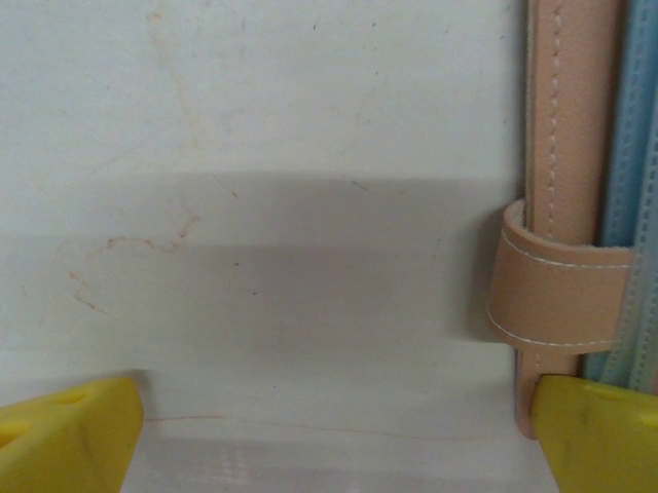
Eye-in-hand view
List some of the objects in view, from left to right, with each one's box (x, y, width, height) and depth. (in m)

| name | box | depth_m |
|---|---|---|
| tan leather strap | [488, 200, 144, 156] | 0.067 |
| tan leather strap | [517, 0, 108, 437] | 0.059 |

